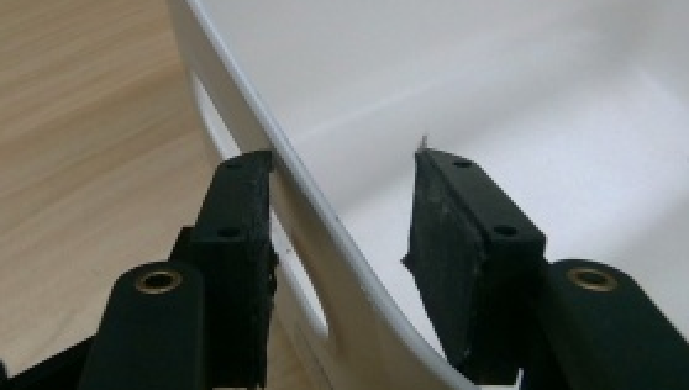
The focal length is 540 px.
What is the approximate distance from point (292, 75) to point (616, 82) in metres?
0.178

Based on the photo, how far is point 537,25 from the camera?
0.304m

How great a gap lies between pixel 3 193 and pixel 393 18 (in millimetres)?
206

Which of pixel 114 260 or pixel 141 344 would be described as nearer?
pixel 141 344

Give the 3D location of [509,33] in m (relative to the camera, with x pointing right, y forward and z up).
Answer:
(0.089, 0.300, 0.088)

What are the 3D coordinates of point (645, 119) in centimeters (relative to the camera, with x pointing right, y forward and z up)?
(15.6, 29.1, 3.9)

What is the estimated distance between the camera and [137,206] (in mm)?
249

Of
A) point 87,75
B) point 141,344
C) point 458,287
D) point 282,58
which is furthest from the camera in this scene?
point 87,75

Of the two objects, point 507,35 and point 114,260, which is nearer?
point 114,260

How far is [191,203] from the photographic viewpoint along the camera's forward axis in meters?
0.252

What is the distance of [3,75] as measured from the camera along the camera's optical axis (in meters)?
0.283

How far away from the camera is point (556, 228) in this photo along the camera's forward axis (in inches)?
9.94

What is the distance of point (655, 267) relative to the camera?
247mm

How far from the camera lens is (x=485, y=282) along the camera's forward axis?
0.270 ft

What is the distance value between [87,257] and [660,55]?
31.4cm

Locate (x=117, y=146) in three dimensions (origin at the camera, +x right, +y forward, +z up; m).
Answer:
(-0.115, 0.265, 0.024)

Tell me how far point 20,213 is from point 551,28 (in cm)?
29.2

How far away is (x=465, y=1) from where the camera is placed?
0.279m

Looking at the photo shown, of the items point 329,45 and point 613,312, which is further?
point 329,45

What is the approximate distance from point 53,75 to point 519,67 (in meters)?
0.255

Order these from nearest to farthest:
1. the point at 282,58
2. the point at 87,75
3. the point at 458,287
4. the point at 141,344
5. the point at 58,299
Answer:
the point at 141,344, the point at 458,287, the point at 58,299, the point at 282,58, the point at 87,75

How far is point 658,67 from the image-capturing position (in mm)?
305
